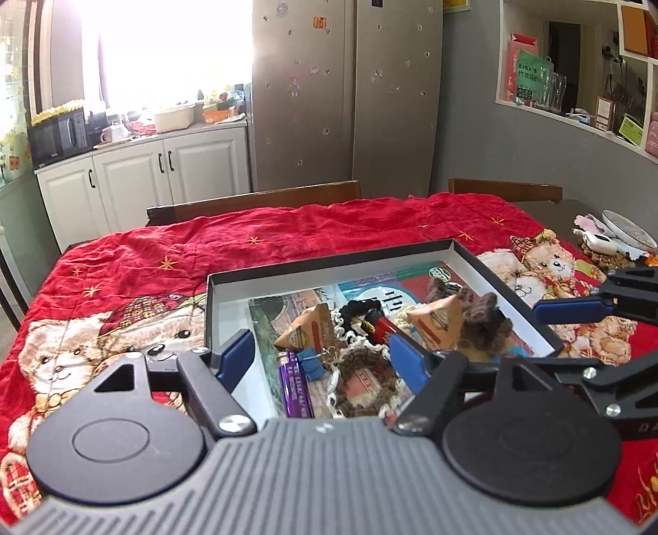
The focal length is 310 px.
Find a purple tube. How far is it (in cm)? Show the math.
Position in the image: (295, 396)
Edge pixels: (281, 388), (306, 382)
Size in the image = √((306 - 281)² + (388 - 382)²) = 26 px
Physical size ≈ 2.0 cm
Depth = focal length × physical size / size in the image = 310 × 2.0 / 26 = 23.8 cm
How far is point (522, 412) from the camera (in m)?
0.055
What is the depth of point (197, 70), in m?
1.559
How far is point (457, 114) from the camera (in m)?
1.298
